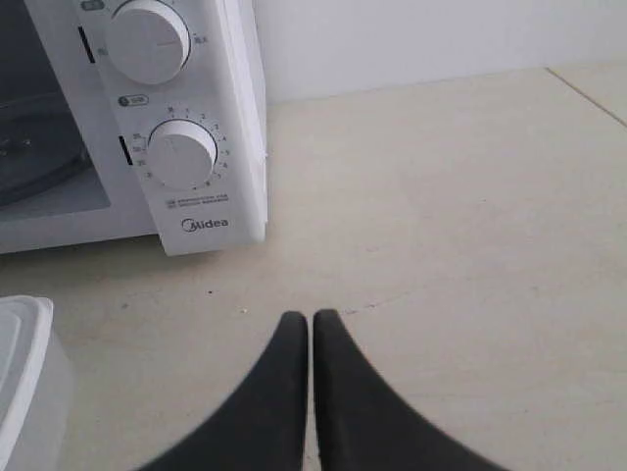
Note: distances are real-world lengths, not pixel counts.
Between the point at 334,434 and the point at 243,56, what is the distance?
344 mm

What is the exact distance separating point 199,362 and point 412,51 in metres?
0.504

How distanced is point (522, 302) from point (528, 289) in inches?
0.57

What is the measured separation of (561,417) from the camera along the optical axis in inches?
10.63

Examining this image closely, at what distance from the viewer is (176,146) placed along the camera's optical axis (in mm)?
323

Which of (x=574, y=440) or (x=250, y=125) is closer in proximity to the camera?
(x=574, y=440)

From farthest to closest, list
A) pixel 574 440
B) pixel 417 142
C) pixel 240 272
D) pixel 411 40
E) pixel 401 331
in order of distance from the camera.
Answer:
pixel 411 40
pixel 417 142
pixel 240 272
pixel 401 331
pixel 574 440

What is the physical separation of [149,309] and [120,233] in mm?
83

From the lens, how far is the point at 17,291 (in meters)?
0.407

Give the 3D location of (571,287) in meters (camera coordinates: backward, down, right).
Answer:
(-0.346, 0.050, 0.184)

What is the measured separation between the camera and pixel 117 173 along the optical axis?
36.9cm

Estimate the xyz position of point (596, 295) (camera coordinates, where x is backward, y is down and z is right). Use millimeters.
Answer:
(-338, 55, 197)

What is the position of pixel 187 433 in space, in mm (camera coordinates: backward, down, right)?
(-286, 128, -73)

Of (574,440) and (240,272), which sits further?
(240,272)

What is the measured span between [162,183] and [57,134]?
10.14 inches

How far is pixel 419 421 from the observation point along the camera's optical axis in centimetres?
7.2

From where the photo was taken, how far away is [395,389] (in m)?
0.295

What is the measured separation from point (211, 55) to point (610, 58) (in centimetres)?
62.2

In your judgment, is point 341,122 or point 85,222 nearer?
point 85,222

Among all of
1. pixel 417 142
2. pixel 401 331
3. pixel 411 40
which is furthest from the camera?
pixel 411 40

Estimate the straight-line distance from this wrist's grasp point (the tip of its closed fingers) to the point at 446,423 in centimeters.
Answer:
19.2

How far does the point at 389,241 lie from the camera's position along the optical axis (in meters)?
0.408

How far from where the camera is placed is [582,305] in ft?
1.089

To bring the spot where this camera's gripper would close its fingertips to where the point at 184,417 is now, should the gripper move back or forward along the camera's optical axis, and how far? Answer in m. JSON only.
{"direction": "forward", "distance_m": 0.175}

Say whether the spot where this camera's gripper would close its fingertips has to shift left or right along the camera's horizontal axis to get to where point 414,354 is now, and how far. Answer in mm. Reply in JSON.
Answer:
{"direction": "right", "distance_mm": 67}

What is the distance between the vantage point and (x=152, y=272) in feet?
1.342

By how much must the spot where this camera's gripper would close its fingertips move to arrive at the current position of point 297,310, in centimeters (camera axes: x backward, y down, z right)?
(-23.7, 3.8, -1.0)
